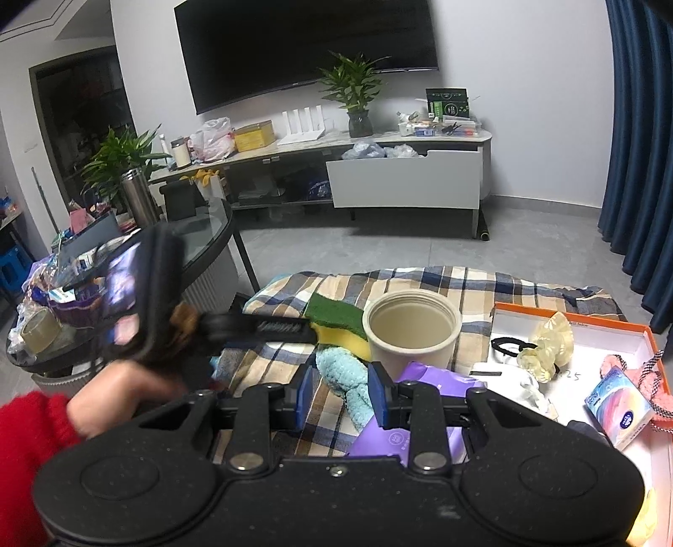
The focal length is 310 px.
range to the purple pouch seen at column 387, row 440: 19.3 centimeters
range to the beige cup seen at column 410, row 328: 31.6 centimeters
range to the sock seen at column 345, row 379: 31.3 centimeters
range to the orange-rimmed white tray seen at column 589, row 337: 30.2 centimeters
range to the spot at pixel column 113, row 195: 69.4 centimeters
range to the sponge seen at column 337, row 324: 33.9 centimeters
